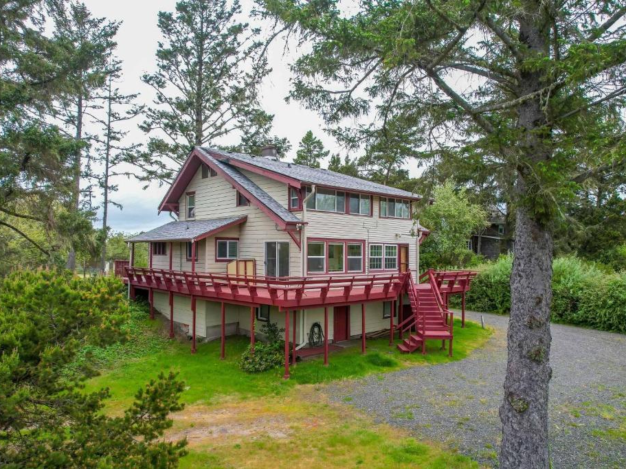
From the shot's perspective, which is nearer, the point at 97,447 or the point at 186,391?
the point at 97,447

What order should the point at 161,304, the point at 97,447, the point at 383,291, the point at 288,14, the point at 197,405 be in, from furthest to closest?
the point at 161,304
the point at 383,291
the point at 197,405
the point at 288,14
the point at 97,447

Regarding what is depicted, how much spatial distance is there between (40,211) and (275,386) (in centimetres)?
1156

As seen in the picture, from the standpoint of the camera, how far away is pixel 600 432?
919 centimetres

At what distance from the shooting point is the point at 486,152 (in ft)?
19.1

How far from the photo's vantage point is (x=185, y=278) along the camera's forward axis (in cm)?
1622

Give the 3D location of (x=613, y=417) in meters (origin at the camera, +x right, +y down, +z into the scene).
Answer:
(7.87, 4.81, 10.04)

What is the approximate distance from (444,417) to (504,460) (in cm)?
327

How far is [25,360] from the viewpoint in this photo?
182 inches

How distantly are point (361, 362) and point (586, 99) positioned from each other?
1107 cm

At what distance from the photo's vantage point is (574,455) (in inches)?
321

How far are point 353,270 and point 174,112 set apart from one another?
19.5 metres

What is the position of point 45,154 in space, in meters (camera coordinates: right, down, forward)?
(-9.72, -2.89, 13.83)

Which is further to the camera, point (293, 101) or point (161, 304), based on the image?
point (161, 304)

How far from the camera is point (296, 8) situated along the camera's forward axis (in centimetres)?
640

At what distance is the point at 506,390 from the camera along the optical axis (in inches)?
268

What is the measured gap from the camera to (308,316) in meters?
15.3

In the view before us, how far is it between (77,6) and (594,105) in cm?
3061

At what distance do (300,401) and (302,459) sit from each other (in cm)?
308

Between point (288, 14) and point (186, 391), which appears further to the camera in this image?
point (186, 391)

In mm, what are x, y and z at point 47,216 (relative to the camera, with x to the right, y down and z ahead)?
(-10694, -718, 15330)

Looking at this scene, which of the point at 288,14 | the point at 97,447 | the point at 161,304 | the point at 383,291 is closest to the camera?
the point at 97,447

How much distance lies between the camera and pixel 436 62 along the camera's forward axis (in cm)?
646
